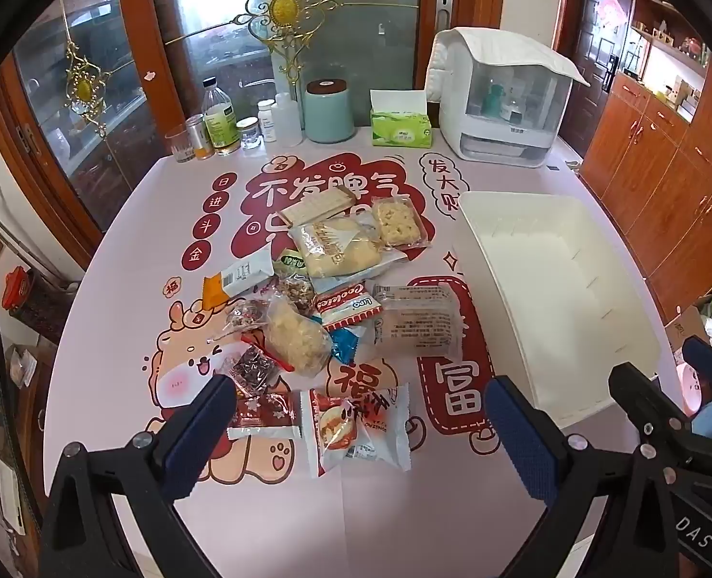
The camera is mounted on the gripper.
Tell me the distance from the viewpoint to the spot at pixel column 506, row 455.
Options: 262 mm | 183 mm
262 mm
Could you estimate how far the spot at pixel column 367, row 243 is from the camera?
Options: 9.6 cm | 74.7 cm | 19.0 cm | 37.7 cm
37.7 cm
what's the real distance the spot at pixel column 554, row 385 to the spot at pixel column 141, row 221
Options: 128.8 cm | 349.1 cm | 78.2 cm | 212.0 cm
78.2 cm
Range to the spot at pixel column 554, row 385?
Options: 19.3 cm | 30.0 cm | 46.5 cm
30.0 cm
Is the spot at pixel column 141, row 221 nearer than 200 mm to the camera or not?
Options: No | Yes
No
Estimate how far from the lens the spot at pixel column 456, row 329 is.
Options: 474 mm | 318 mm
318 mm
